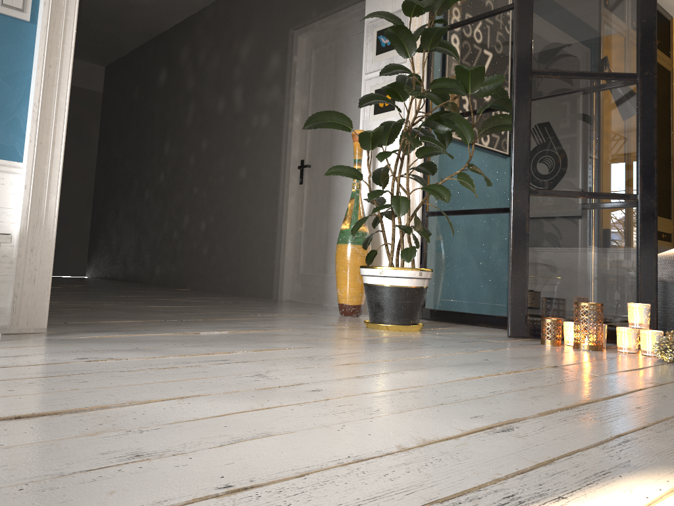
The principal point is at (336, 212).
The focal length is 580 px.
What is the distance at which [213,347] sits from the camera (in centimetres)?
185

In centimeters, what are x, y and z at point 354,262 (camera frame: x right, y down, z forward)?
(10, 29, 338)

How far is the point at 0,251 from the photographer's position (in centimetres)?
208

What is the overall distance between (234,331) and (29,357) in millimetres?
926

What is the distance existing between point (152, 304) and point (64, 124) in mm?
1678

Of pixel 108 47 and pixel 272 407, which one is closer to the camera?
pixel 272 407

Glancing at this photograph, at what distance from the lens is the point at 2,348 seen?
5.35ft

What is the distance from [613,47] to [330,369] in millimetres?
2073

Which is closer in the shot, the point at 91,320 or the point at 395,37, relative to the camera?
the point at 91,320

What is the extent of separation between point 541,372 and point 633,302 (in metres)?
1.12

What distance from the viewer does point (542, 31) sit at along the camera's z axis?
2.70m

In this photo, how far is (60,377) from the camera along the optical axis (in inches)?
50.8

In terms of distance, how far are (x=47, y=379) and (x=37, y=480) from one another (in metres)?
0.63

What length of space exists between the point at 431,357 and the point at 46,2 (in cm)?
189

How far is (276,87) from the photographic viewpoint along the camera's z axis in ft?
16.7

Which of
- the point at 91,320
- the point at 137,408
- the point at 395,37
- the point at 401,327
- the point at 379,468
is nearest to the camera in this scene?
the point at 379,468

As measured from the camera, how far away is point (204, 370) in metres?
1.47

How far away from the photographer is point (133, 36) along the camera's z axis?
7.17m

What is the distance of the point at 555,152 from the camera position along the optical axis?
104 inches

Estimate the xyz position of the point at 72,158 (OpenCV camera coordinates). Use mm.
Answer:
(-3649, -753, 8021)

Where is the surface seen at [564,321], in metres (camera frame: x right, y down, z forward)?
(1.00, 0.47, 2.56)

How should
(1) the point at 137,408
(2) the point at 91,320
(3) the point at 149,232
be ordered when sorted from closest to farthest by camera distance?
(1) the point at 137,408, (2) the point at 91,320, (3) the point at 149,232

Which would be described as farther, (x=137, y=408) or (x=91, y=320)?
(x=91, y=320)
